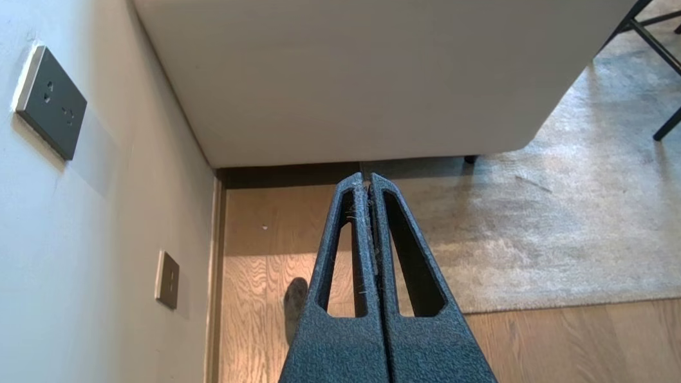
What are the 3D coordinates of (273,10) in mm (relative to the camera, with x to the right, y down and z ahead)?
(-105, -283, 670)

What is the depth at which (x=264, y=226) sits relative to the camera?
116.6 cm

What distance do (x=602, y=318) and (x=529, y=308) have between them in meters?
0.187

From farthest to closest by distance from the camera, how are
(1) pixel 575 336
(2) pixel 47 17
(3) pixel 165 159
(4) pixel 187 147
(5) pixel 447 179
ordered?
(5) pixel 447 179
(1) pixel 575 336
(4) pixel 187 147
(3) pixel 165 159
(2) pixel 47 17

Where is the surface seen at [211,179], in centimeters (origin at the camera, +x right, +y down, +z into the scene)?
(-34.0, -3.1, 110.2)

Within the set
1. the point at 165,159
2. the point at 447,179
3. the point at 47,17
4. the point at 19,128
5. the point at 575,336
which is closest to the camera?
the point at 19,128

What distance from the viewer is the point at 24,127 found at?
0.381m

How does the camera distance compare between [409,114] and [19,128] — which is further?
[409,114]

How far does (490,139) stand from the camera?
3.506ft

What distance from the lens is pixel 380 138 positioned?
40.20 inches

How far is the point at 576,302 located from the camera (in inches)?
42.68

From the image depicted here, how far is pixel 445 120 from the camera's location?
3.202 feet

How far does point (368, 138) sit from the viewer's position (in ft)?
3.334

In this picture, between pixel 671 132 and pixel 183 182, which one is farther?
pixel 671 132

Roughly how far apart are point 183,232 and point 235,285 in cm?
30.0

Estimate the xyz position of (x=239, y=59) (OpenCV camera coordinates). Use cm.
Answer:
(-17.9, -23.2, 75.1)

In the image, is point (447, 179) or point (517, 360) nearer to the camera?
point (517, 360)

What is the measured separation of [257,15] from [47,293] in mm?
495

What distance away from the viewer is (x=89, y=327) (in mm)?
467

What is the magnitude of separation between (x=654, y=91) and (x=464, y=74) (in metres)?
1.003

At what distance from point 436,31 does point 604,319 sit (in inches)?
33.50

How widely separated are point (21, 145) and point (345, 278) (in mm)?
818

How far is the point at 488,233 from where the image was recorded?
1167mm
